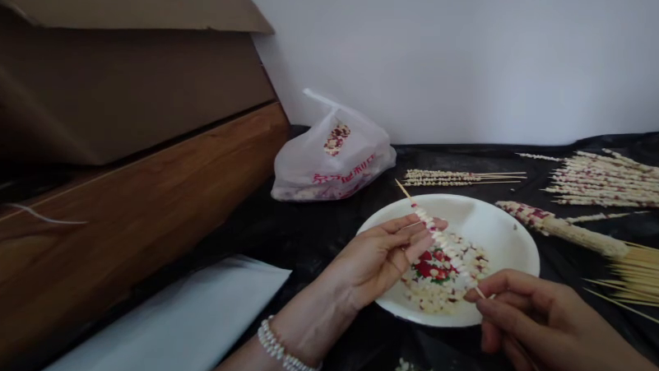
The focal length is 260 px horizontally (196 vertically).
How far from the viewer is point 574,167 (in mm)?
401

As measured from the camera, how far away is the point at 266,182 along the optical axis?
25.36 inches

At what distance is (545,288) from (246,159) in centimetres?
55.4

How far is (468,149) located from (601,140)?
0.300 metres

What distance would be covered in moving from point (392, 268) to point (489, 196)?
0.278 metres

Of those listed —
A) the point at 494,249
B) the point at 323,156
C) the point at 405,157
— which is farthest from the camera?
the point at 405,157

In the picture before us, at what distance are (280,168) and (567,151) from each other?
624 mm

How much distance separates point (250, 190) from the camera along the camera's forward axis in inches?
24.19

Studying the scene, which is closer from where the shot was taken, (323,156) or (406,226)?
(406,226)

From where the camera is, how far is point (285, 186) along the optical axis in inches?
20.30

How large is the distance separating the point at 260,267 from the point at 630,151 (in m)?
0.766

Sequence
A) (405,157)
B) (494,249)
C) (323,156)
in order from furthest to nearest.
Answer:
(405,157)
(323,156)
(494,249)

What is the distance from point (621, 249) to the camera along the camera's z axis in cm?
24.7

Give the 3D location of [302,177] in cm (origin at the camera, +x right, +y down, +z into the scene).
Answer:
(-4.3, -2.0, 48.3)

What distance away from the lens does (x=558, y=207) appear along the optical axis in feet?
1.176

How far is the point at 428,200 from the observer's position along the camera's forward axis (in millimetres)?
390

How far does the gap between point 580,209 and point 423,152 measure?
0.356 m

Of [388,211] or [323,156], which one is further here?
[323,156]

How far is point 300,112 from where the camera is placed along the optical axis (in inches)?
26.25

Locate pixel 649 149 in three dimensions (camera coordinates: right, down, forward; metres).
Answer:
(0.660, -0.084, 0.375)

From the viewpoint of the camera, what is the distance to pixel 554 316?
0.170m

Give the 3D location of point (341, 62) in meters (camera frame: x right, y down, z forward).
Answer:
(0.019, -0.376, 0.563)
